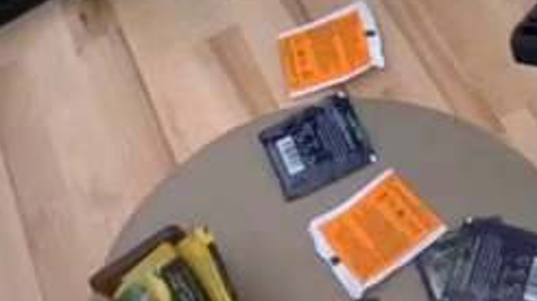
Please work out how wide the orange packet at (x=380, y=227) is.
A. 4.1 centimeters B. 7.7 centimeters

B

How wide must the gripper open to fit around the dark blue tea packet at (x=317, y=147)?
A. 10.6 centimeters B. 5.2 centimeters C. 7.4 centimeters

C

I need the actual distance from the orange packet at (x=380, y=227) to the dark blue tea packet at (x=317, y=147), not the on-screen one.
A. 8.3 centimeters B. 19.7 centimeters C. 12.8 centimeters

A

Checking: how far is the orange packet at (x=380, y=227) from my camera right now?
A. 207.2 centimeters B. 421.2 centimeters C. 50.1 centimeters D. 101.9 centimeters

C

